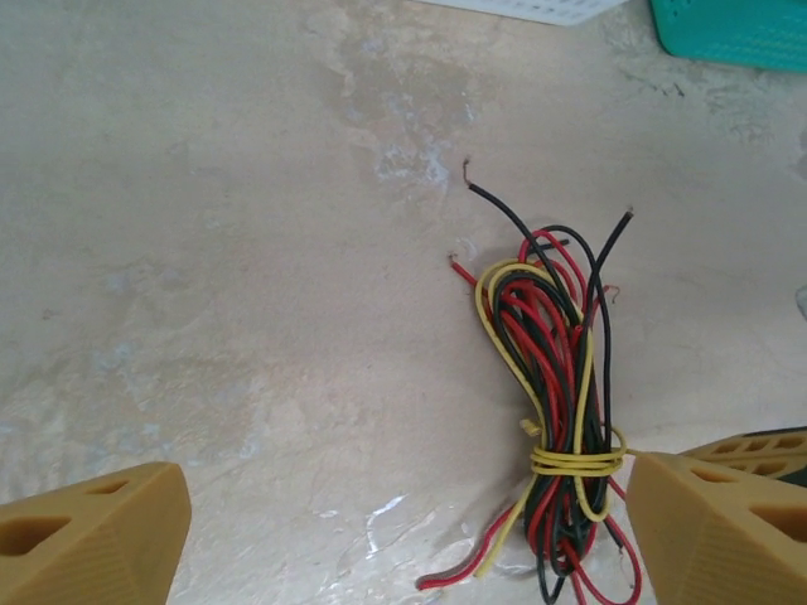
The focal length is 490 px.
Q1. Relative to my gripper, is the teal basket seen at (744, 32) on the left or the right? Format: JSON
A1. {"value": "right"}

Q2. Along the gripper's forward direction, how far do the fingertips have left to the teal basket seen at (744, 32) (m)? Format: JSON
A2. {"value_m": 0.277}

